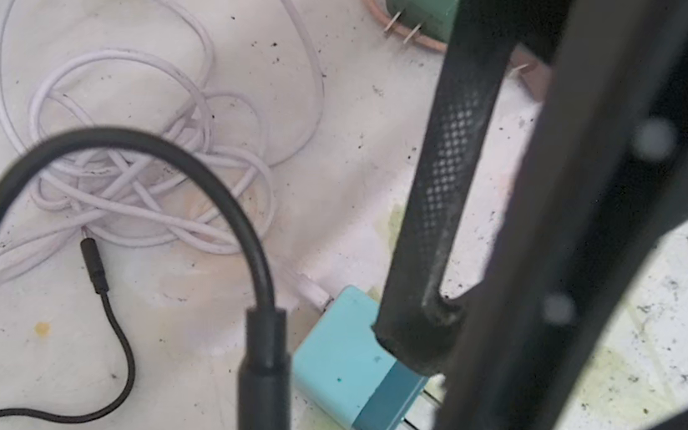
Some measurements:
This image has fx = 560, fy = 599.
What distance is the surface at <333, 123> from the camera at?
28.1 cm
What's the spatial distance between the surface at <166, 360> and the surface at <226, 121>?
11.4 cm
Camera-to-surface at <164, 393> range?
22.0 cm
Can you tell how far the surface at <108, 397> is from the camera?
22.0 cm
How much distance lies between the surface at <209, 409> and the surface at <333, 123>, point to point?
13.9 cm
